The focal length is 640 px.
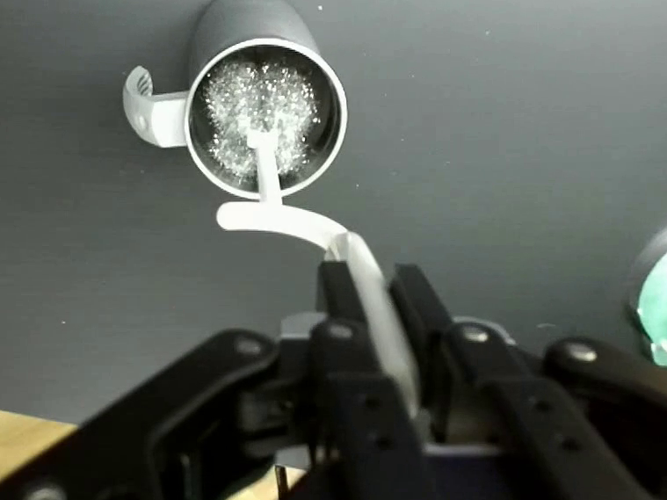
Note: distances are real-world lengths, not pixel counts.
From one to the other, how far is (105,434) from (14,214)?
54.5 cm

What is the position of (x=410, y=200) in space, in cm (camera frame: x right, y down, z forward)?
(7.2, -4.7, 62.4)

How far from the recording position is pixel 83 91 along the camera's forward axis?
1.733 feet

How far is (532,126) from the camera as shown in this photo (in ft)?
2.00

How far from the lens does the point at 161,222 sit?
594 mm

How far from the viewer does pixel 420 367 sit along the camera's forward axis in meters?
0.14

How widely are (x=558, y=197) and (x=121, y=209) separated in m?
0.42

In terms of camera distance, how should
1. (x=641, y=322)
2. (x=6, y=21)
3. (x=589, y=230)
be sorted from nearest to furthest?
(x=6, y=21) < (x=589, y=230) < (x=641, y=322)

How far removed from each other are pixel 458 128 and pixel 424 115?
1.36 inches

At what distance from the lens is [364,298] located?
0.512 feet

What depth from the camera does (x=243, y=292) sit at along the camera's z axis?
64.2cm

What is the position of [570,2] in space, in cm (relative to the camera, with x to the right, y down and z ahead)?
(19.6, -20.8, 56.3)

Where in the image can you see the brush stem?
(266, 171)

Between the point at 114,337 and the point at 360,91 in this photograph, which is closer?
the point at 360,91

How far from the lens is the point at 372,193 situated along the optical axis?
2.015 feet

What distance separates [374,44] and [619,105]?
0.767 feet

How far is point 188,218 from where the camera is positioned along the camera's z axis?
0.60 metres

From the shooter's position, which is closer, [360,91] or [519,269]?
[360,91]
